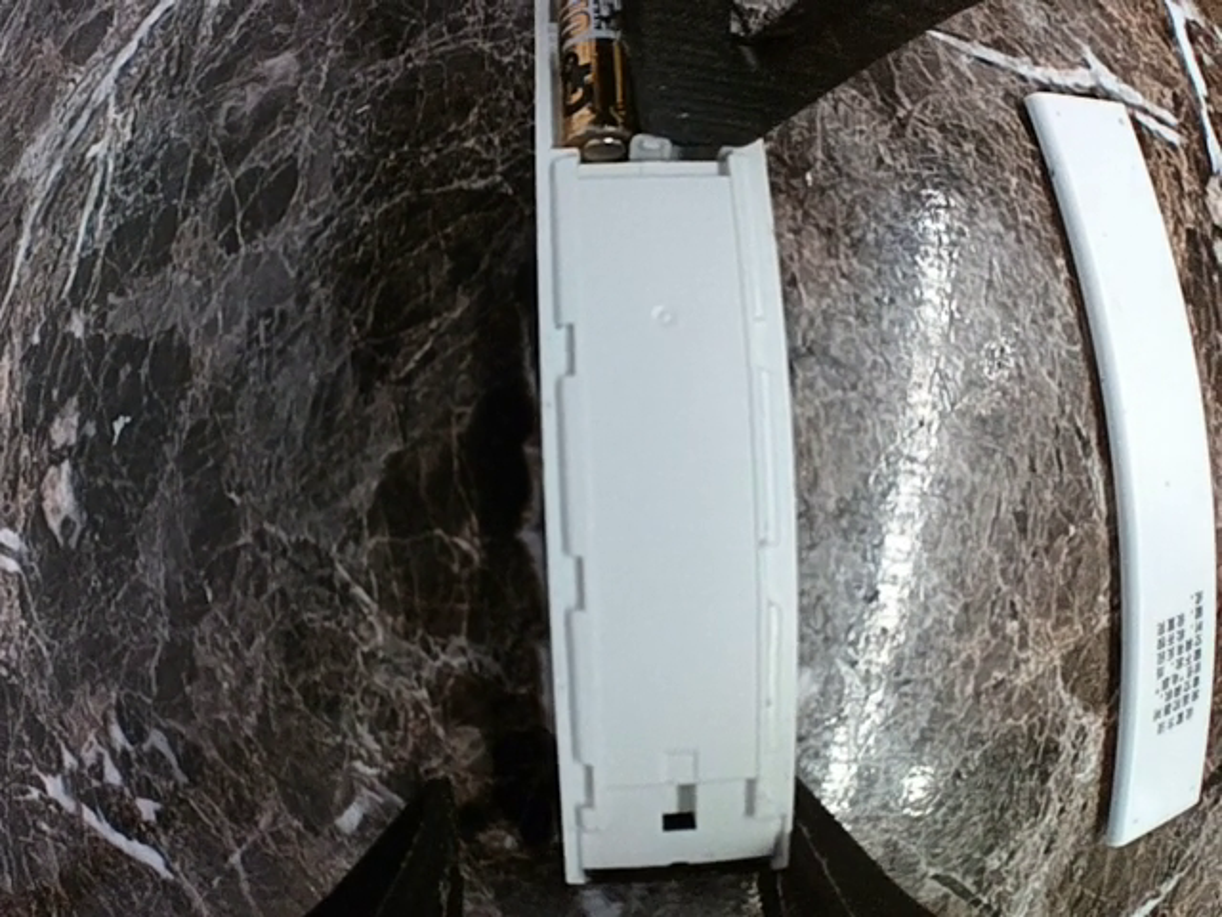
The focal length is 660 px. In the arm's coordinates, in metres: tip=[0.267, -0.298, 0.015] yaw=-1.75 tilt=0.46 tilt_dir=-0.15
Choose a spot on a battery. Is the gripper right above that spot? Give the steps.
Battery: at (596, 125)
Spot straight below the gripper: (610, 808)
Offset right in the image ≈ 0.000 m
Offset up in the image ≈ 0.095 m
Image right, in the arm's axes = (cos(yaw), sin(yaw)) = (cos(-1.75), sin(-1.75)) = (-0.178, -0.984)
Image up, in the arm's axes = (-sin(yaw), cos(yaw)) = (0.984, -0.178)
Move = offset right · image right + offset up · image up = 0.000 · (-0.178, -0.984) + 0.095 · (0.984, -0.178) = (0.093, -0.017) m
New position = tip + move = (0.267, -0.298) + (0.093, -0.017) = (0.360, -0.315) m
Length of the move = √(0.093² + (-0.017)²) = 0.095 m
Lined up (within 0.02 m)? 0.095 ≥ 0.02, so no
